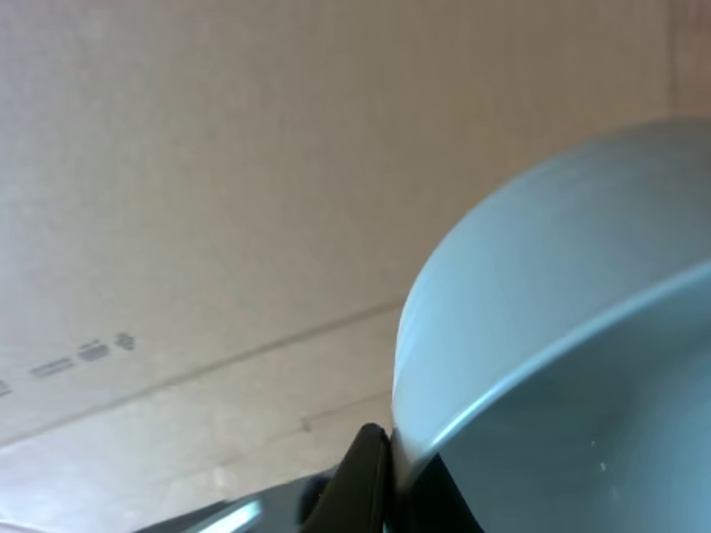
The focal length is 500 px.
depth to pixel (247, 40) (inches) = 12.0
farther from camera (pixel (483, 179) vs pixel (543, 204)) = pixel (483, 179)
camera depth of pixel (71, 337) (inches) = 14.9
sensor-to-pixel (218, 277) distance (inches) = 14.6
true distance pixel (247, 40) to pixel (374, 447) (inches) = 11.3
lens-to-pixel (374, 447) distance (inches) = 3.2
